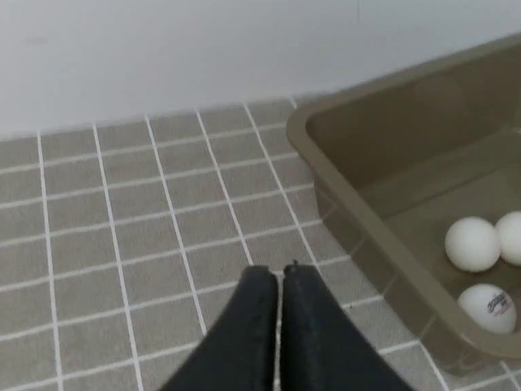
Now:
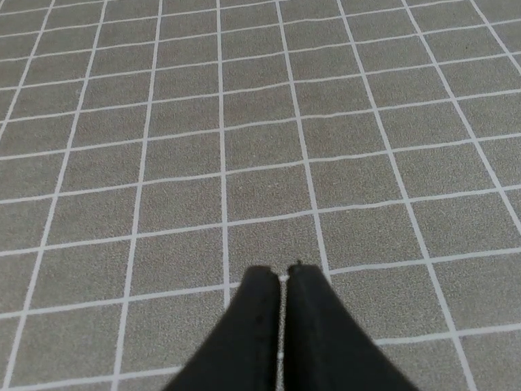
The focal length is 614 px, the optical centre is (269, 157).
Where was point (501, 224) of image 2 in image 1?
out of view
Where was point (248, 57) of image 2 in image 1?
[7, 287]
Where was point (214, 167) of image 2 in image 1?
out of view
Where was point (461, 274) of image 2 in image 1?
out of view
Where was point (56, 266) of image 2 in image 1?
out of view
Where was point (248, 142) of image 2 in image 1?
out of view
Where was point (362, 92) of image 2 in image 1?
[121, 334]
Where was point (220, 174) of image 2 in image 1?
out of view
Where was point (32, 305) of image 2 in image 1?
out of view
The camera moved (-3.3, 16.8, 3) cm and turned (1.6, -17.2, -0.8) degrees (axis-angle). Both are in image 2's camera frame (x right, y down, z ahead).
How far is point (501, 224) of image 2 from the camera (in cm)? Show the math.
Match in image 1: out of view, so can't triangulate
Estimated depth: about 29.7 cm
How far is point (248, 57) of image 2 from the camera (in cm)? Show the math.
Match in image 1: (7, 287)
Lens distortion: small
Without the rotation = (7, 287) rotated by (-1.6, 17.2, 0.8) degrees = (203, 292)
Disparity in y = 292 - 57 = 235 px
Pixels from centre = 292 - 157 = 135 px
Depth = (focal length * move down - pixels from centre * move ahead) / disparity = (614 * 16.8 - 135 * 3) / 235 = (10315.2 - 405) / 235 = 9910.2 / 235 = 42.2 cm
